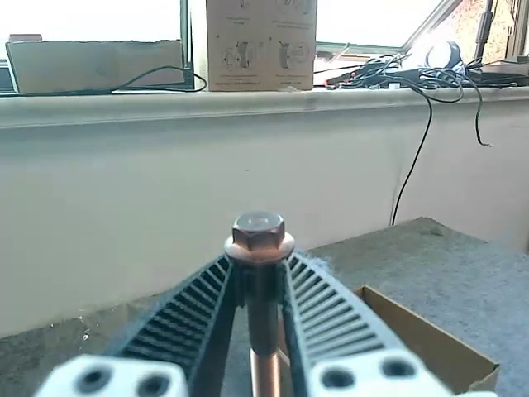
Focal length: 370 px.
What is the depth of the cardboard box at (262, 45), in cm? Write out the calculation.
Actual span ≈ 19.4 cm
Edge pixels: (193, 45), (315, 45)
Apparent span = 315 - 193 = 122 px
Distance from the camera = focal length × actual span / apparent span = 370 × 19.4 / 122 = 58.8 cm
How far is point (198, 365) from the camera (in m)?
0.08
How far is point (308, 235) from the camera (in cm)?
64.7
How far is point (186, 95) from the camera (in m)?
0.46
